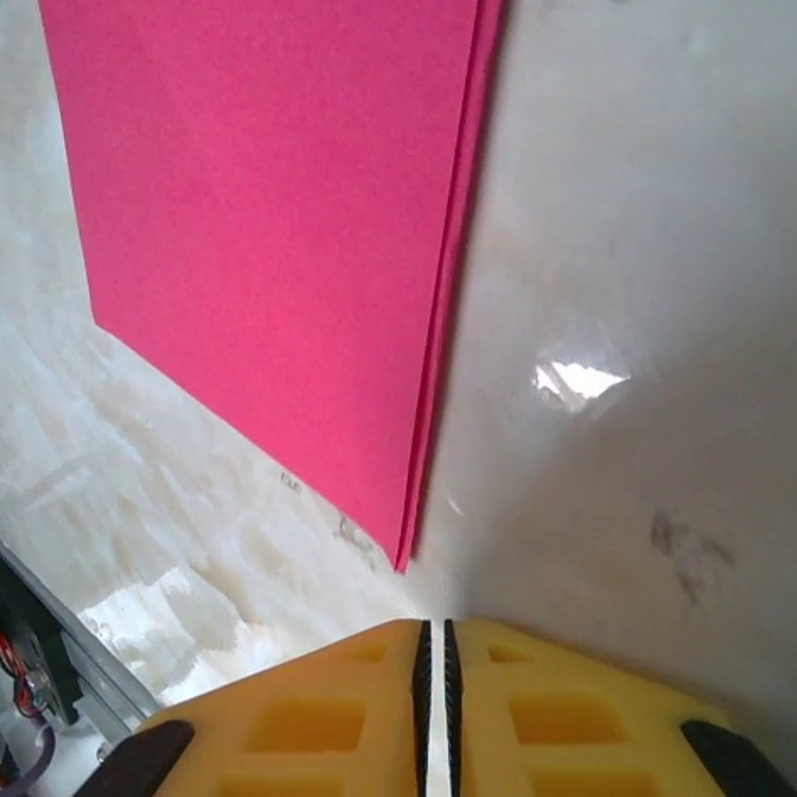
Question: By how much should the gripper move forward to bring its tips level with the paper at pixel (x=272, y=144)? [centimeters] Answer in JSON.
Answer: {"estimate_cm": 2.3}

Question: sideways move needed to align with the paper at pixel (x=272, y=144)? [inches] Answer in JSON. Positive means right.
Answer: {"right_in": -0.9}

